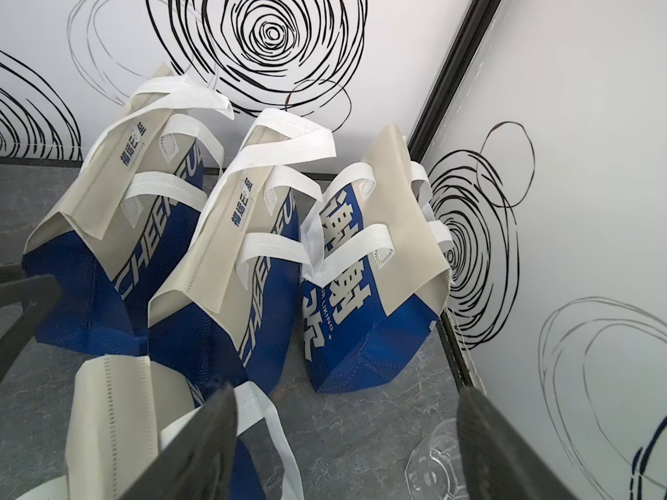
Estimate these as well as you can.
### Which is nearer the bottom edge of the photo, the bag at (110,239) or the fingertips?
the fingertips

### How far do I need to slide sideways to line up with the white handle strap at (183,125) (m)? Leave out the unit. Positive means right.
-0.170

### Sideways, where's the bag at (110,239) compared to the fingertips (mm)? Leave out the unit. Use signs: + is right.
-193

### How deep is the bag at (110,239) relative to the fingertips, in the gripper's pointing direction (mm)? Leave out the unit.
175

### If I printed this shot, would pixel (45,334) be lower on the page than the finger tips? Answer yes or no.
no

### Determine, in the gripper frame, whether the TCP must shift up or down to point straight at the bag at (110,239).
down

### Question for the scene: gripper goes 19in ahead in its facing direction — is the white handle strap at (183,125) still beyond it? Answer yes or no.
no

